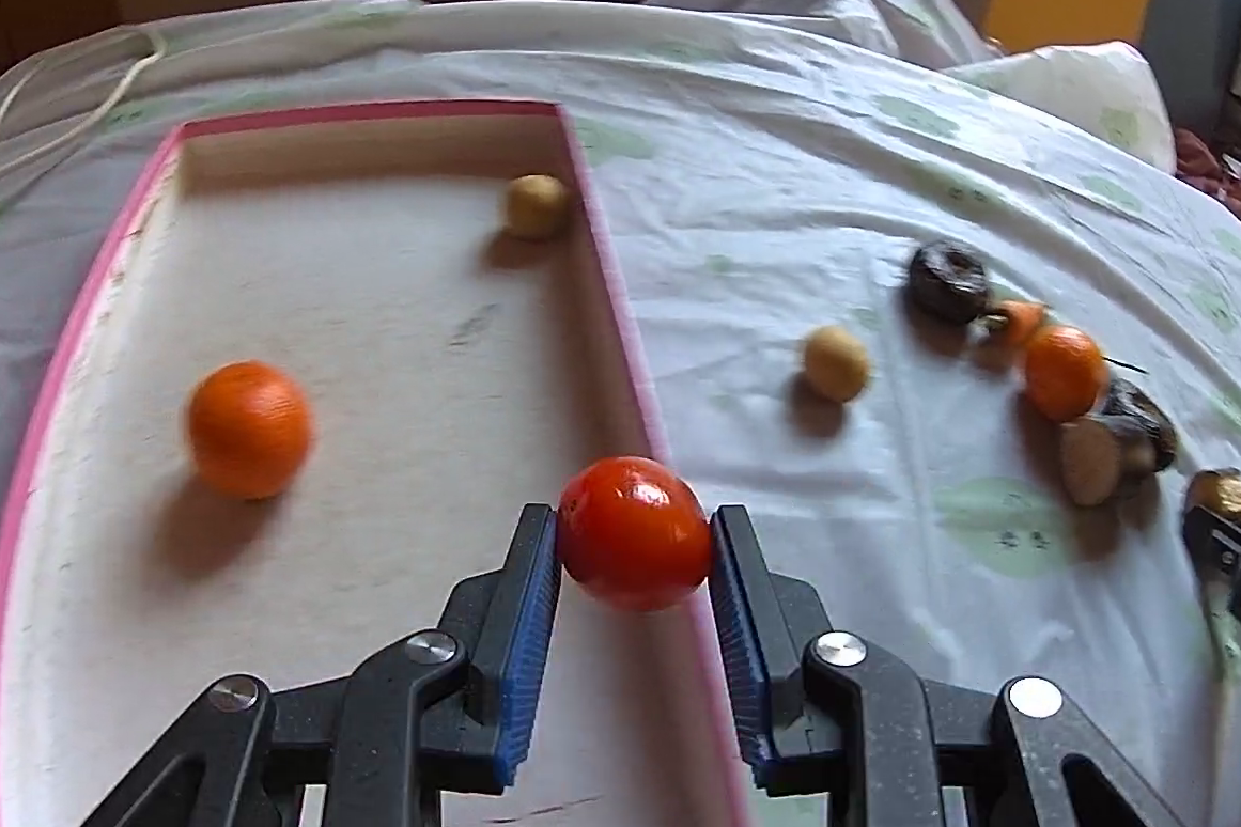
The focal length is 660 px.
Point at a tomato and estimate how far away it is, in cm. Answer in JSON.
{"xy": [634, 531], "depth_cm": 10.6}
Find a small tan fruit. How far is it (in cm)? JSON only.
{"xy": [534, 204], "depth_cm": 25.1}
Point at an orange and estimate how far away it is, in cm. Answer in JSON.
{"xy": [248, 427], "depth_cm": 15.1}
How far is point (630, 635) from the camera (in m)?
0.166
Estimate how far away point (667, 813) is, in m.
0.135
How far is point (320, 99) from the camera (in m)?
0.319
